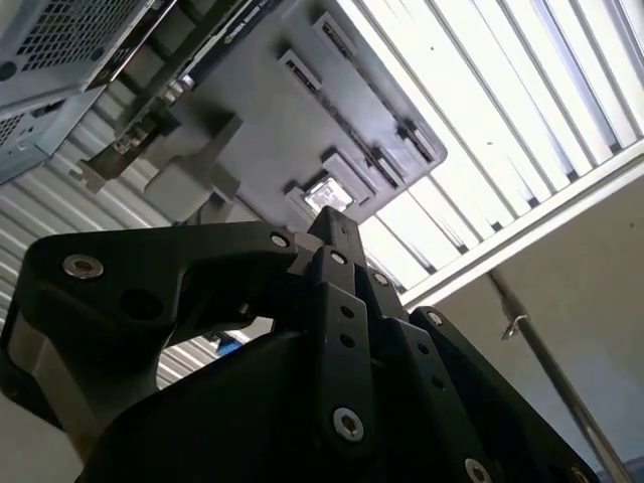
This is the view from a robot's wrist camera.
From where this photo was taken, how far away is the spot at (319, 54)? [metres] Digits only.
0.305
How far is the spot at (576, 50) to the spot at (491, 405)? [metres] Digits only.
0.334
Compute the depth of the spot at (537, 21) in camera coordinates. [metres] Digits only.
0.302
